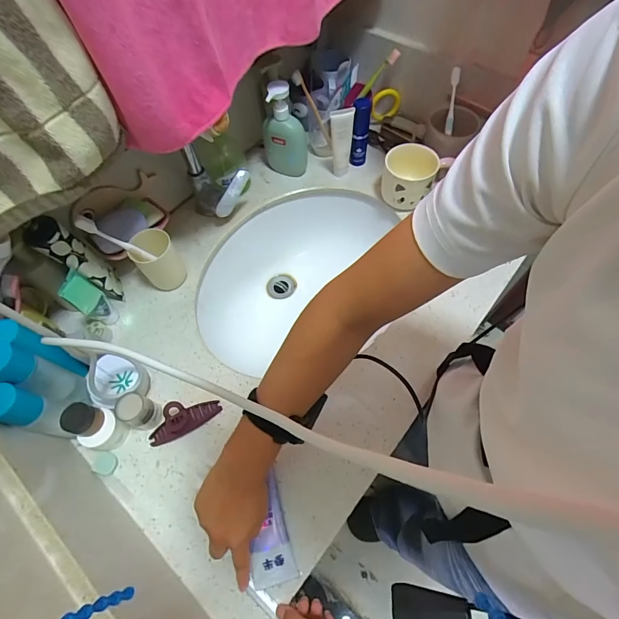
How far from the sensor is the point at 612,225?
0.515ft

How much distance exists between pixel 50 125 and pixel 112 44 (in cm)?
9.6

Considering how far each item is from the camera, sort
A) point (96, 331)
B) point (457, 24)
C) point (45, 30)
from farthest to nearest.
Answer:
point (457, 24) > point (96, 331) > point (45, 30)

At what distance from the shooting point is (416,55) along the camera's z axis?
2.186 feet

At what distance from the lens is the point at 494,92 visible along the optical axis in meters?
0.630

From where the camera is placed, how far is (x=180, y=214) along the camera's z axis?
0.688 meters

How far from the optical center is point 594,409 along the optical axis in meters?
0.185

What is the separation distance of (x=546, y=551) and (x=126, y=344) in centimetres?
57.9

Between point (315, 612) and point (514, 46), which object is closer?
point (315, 612)

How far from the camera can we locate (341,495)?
1.523 feet

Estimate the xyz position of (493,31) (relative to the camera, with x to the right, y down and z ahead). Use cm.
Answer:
(31.5, -47.6, 60.9)

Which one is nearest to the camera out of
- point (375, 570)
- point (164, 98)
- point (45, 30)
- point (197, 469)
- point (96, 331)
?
point (45, 30)

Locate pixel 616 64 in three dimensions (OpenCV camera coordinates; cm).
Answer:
(13.0, -10.4, 15.1)

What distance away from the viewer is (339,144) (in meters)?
0.666

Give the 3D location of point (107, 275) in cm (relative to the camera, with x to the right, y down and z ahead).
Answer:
(-32.9, -5.5, 57.8)

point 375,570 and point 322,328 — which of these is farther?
point 375,570

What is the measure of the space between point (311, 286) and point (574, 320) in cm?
67.2

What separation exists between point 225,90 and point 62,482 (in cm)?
54.2

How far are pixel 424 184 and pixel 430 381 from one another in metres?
0.339

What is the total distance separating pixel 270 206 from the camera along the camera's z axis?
71.9 centimetres

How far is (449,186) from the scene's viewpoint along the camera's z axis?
0.231m

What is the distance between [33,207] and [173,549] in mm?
437

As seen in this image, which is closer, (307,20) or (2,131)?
(2,131)
